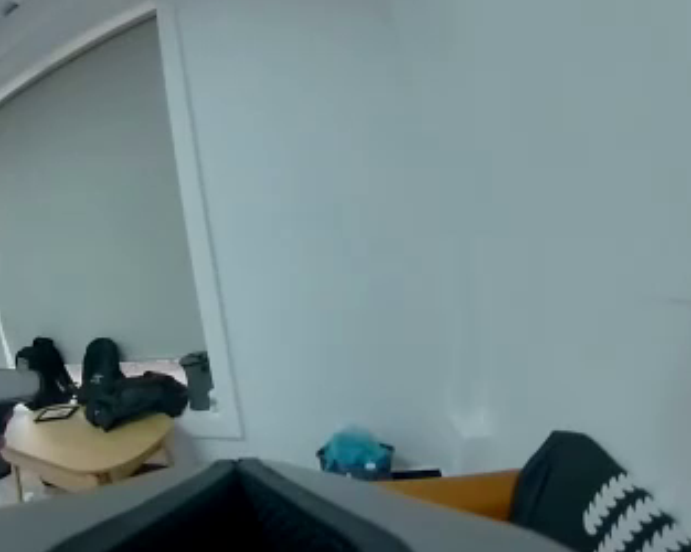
Query: Can you tell how far the spot at pixel [283, 221] is from the camera? Reply in plain English.
Result: Depth: 1.30 meters.
Query: What's the depth of the spot at pixel [58, 409] in this frame? Reply in plain English.
Result: It's roughly 1.24 meters from the lens.
Query: How far is the spot at pixel [162, 168] from me, looking through this camera? Reply in plain English.
Result: Approximately 1.46 meters.
Query: The spot at pixel [93, 210] and the spot at pixel [51, 471]: which of them is farther from the lens? Reply in plain English.
Result: Farther: the spot at pixel [93, 210]
Query: How much distance separates the camera from the spot at pixel [451, 442]? Reply in plain English.
Result: It's 1.32 meters away.
Query: Could you check if the spot at pixel [122, 305] is closer to the camera than 0.7 meters? (Y/N)
Result: N
Query: How long would a straight line from the spot at pixel [58, 409] to the spot at pixel [122, 305] be? Reply in plain English.
Result: Around 0.70 meters, point to point.
